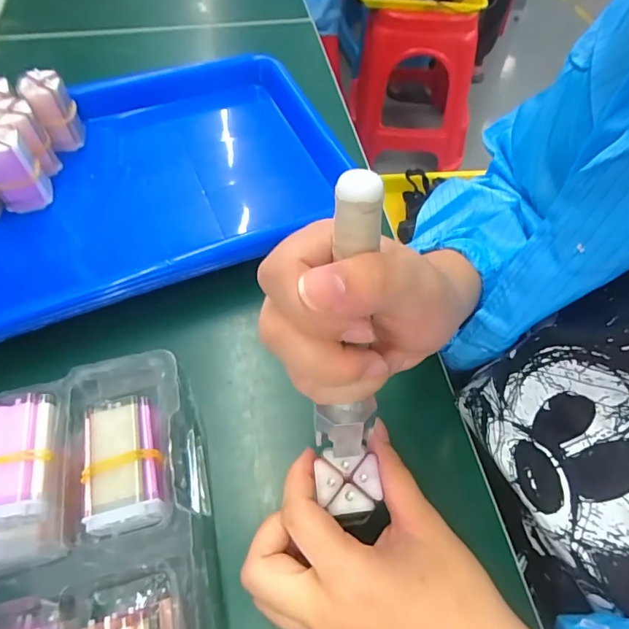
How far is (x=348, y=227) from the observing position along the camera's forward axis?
0.157 m

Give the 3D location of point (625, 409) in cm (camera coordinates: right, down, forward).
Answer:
(13.2, 4.0, 18.9)

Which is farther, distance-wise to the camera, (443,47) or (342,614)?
(443,47)

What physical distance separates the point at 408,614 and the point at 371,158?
1.522m

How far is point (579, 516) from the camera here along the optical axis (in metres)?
0.213

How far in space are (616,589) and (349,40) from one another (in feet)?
5.909

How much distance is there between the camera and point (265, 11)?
116.9cm

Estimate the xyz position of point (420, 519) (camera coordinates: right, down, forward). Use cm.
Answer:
(5.4, 10.3, 23.4)

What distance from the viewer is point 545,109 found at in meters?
0.272

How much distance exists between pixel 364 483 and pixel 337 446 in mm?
23

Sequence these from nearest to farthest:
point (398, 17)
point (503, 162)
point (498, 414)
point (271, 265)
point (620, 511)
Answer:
point (271, 265) < point (620, 511) < point (498, 414) < point (503, 162) < point (398, 17)

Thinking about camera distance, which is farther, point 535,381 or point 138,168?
point 138,168

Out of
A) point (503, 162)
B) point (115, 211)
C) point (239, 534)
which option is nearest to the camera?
point (239, 534)

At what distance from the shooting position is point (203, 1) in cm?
108.2

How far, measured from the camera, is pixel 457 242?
0.834 ft

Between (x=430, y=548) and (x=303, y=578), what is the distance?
62mm

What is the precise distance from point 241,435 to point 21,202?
26.1 cm

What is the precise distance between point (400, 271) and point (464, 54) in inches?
53.92

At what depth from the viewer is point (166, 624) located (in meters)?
0.232

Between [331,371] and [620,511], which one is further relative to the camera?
[620,511]

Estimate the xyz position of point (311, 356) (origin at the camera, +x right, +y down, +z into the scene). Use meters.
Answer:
(0.000, 0.015, 0.168)

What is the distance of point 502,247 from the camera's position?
263 millimetres

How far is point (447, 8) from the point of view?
1135 mm
